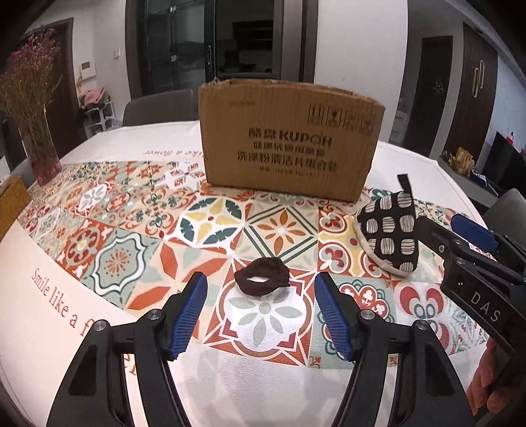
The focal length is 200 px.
[request] Given the black oven mitt and the open-topped cardboard box, return the one closer to the camera. Tell me briefly.
[reply] Looks like the black oven mitt.
[request] Checking: how far is the dark brown scrunchie from my camera right now? [cm] Tell me briefly.
[reply] 18.5 cm from the camera.
[request] What's the actual width across the dark brown scrunchie? [cm] Tell me briefly.
[reply] 4.9 cm or so.
[request] Say the depth of the patterned tablecloth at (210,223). [cm] Tell me briefly.
[reply] Estimated at 25.0 cm.
